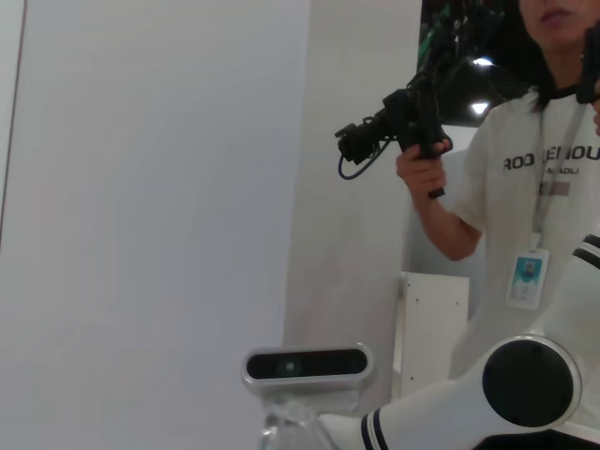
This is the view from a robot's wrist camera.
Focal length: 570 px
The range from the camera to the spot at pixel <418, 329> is 172 cm.
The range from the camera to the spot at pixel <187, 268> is 78 cm.
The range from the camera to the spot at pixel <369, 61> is 200 cm.
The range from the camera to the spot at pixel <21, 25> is 74 cm.
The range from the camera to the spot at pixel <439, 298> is 174 cm.
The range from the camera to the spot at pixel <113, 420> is 76 cm.
